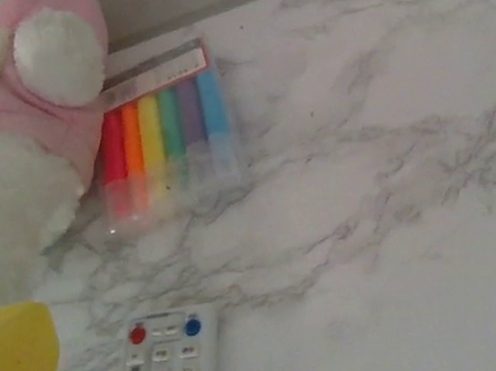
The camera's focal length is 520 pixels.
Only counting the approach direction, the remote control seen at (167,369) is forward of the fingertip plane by 12.0 cm.
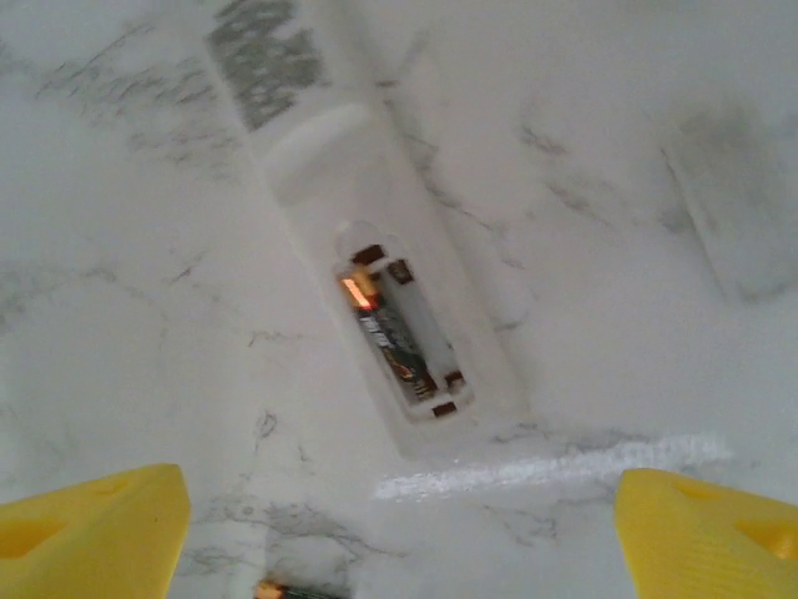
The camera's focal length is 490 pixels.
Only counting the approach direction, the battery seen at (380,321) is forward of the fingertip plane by 7.2 cm.
